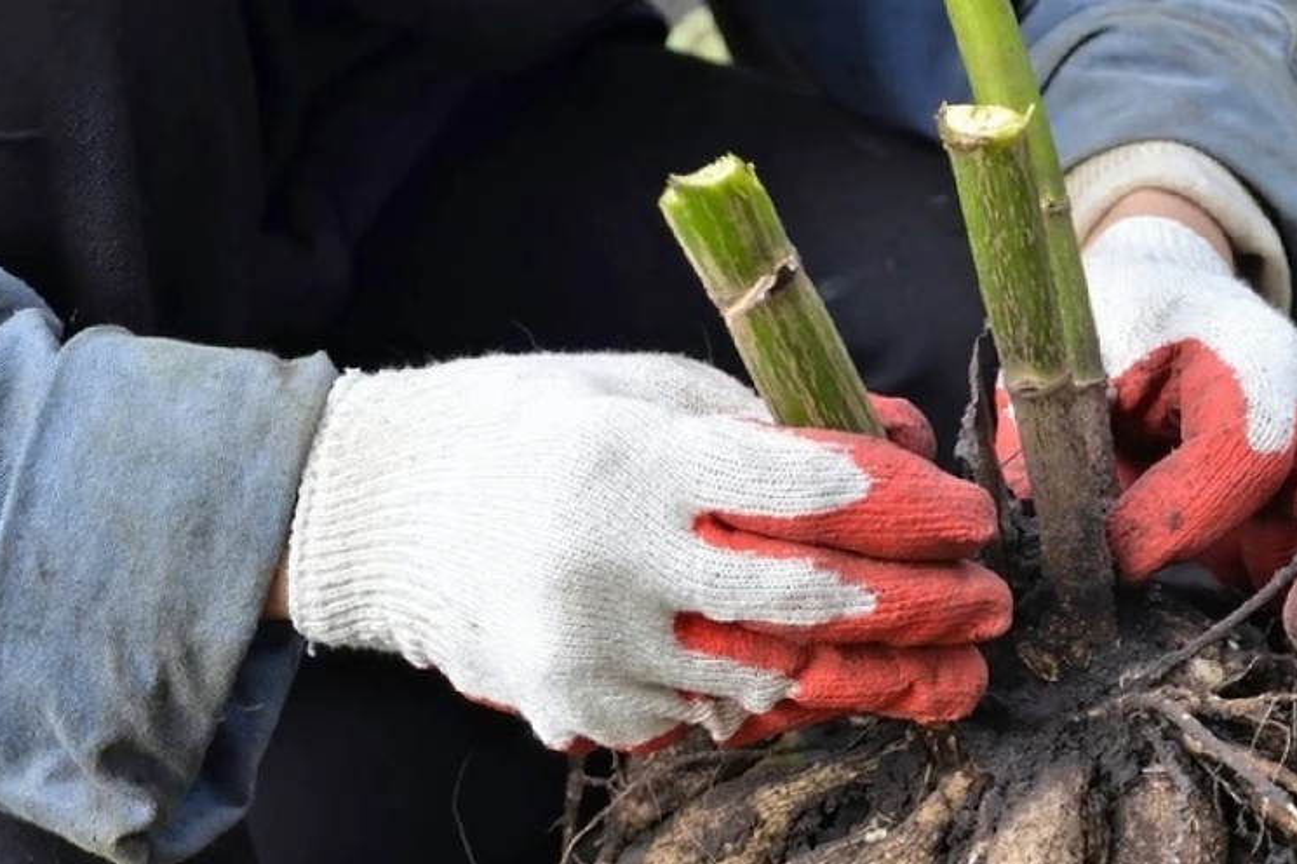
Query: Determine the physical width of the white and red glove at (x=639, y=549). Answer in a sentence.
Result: The physical width of the white and red glove at (x=639, y=549) comes out to 4 in.
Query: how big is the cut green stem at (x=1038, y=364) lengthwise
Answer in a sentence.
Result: The real-world length of the cut green stem at (x=1038, y=364) comes to approximately 6 in.
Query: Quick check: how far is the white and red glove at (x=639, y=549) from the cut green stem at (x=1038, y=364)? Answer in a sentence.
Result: The direct distance between the white and red glove at (x=639, y=549) and the cut green stem at (x=1038, y=364) works out to 5 in.
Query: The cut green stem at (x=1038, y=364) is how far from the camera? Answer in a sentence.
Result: The estimated depth of the cut green stem at (x=1038, y=364) from the camera is 32 in.
